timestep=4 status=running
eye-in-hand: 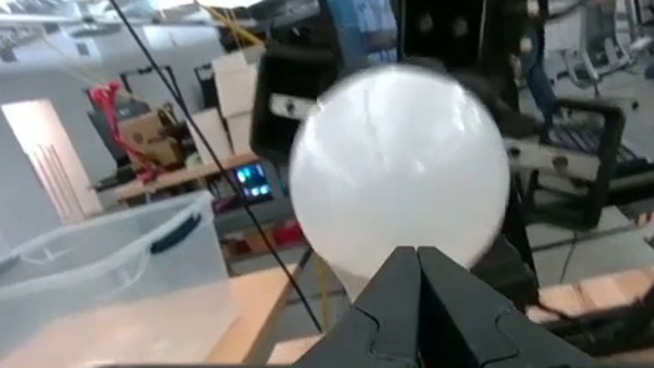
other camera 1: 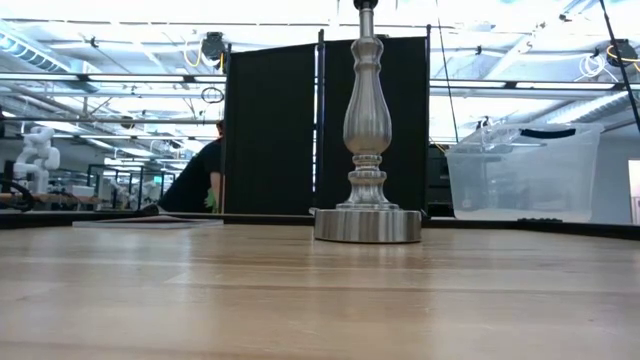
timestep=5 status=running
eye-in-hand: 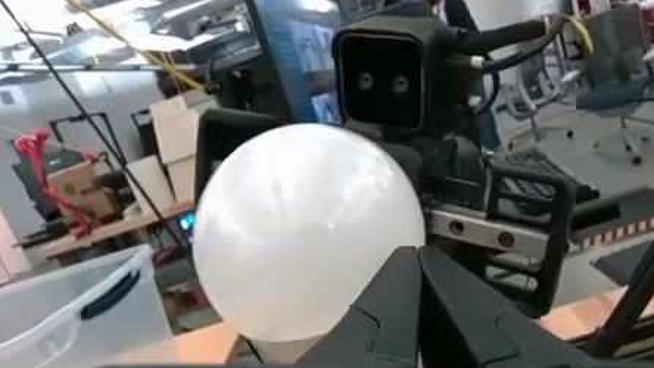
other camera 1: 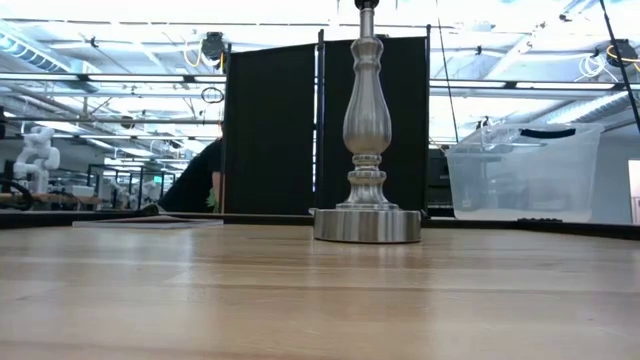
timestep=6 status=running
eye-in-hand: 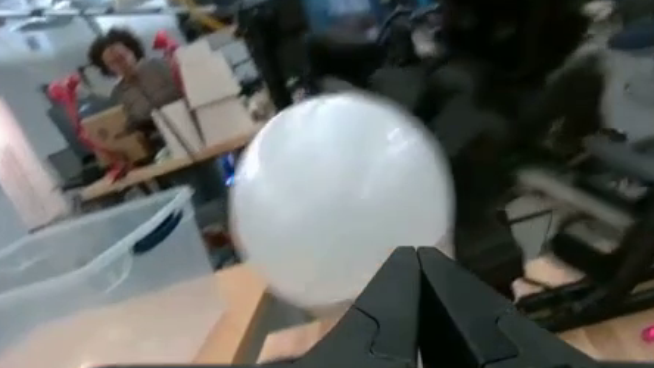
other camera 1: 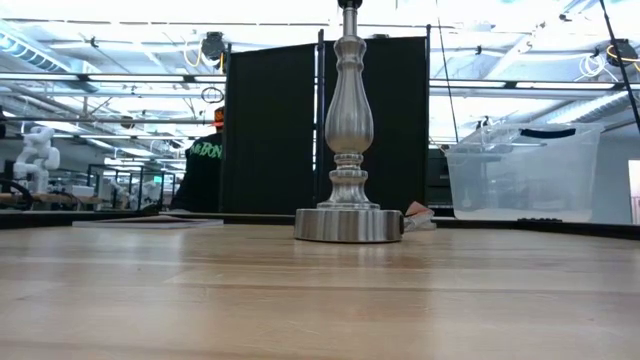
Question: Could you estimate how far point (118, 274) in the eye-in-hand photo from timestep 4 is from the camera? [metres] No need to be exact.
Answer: 0.7

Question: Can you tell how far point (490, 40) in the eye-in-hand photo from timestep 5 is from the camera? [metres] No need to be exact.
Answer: 0.2

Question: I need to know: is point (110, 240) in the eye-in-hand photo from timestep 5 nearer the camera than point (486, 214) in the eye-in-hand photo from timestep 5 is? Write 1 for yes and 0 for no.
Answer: 0

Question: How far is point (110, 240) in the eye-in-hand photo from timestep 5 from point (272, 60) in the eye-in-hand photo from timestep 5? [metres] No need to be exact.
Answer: 1.9

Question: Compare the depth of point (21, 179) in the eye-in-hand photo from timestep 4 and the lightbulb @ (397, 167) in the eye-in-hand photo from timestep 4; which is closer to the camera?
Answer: lightbulb @ (397, 167) in the eye-in-hand photo from timestep 4

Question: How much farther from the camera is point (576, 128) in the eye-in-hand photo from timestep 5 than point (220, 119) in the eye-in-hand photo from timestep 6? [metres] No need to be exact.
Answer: 2.1

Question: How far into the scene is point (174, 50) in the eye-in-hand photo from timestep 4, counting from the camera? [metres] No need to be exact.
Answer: 5.4

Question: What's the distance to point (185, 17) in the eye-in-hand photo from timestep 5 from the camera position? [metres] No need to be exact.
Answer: 5.5

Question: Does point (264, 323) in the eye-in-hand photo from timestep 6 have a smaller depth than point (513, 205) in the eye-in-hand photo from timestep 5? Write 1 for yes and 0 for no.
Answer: 0

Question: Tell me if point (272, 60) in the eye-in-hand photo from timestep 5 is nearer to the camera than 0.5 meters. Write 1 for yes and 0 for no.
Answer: 0

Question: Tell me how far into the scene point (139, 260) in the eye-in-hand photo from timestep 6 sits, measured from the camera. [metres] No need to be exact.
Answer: 0.8

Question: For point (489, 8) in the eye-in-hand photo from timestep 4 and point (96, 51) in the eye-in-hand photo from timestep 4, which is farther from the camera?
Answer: point (96, 51) in the eye-in-hand photo from timestep 4

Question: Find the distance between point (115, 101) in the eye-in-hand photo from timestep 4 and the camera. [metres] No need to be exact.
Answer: 2.5

